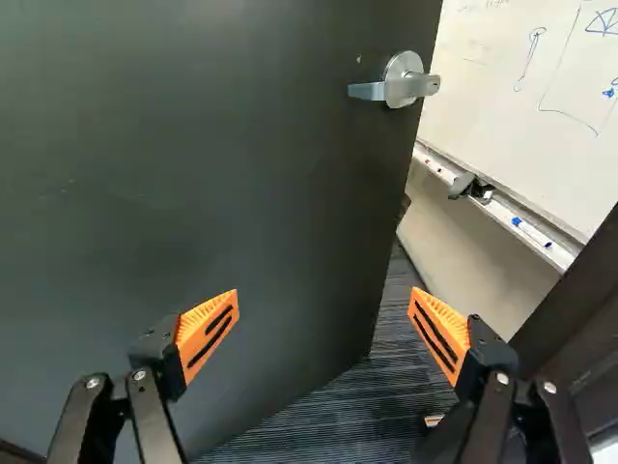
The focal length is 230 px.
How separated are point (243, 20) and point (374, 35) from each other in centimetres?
19.5

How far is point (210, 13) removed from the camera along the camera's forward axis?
23.8 cm

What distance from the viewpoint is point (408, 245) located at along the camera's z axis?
1.47 m

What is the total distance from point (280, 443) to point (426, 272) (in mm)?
1037

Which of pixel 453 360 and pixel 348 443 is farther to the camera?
pixel 348 443

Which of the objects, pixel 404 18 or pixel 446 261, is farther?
pixel 446 261

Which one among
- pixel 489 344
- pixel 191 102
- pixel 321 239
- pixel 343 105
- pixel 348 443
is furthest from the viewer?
pixel 348 443

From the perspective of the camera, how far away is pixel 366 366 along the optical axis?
3.231 ft

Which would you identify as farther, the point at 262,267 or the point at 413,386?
the point at 413,386

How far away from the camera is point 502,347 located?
112 millimetres

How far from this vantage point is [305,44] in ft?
0.98

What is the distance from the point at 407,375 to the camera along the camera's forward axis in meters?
0.96

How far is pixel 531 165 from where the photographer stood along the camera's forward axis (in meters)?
0.62

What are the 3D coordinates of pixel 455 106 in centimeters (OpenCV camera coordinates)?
(54.3, -52.9, 89.6)

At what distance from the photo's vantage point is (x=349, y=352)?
86.6 centimetres

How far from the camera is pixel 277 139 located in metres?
0.34

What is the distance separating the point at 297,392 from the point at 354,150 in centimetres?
81.9

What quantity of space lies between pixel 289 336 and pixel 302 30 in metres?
0.61

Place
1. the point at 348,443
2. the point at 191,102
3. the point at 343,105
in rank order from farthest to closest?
the point at 348,443 > the point at 343,105 > the point at 191,102

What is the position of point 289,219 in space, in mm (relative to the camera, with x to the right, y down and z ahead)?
(-51, -40, 424)

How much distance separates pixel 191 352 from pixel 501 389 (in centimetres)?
15.3

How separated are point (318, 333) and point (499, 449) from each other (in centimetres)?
64.2

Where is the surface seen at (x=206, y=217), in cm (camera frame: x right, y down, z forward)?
(-16.4, -3.7, 34.3)
